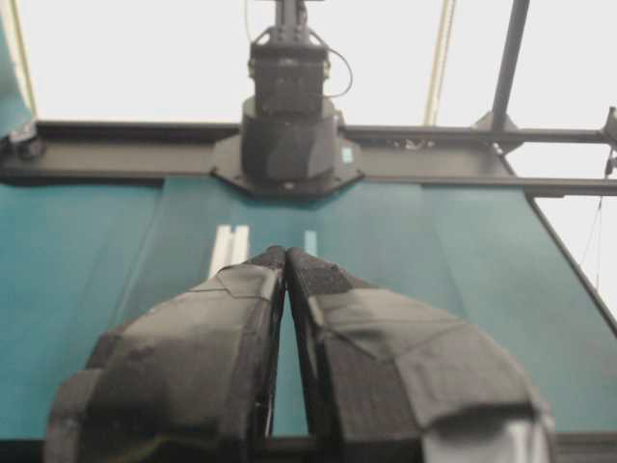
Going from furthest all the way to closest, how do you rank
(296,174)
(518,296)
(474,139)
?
1. (474,139)
2. (296,174)
3. (518,296)

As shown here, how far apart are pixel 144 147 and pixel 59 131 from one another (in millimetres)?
148

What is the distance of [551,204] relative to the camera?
2.866ft

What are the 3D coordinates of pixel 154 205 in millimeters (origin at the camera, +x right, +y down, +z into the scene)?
(-181, -27, 779)

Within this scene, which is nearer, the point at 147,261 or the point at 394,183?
the point at 147,261

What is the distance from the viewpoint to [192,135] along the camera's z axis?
973 mm

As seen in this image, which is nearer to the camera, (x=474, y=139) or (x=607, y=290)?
(x=607, y=290)

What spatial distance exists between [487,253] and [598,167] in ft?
1.328

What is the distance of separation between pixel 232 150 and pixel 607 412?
59.4 centimetres

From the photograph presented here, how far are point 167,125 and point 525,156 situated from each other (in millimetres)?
588

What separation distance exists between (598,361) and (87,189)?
63.9cm

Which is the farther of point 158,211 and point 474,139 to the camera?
point 474,139

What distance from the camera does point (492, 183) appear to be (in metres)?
0.878

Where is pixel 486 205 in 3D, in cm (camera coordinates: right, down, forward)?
(25.5, -2.9, 82.6)

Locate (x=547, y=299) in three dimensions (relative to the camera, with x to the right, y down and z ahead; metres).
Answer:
(0.265, 0.076, 0.649)

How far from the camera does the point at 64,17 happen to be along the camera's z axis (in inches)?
43.21

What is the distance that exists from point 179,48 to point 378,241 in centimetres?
59.9

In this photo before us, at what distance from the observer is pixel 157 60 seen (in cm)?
111.8

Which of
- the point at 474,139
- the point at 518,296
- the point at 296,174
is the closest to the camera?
the point at 518,296

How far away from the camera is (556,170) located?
3.271 feet

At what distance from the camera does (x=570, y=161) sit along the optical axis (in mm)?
1008

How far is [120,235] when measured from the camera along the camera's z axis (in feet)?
2.344

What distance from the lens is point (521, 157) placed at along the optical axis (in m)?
1.017
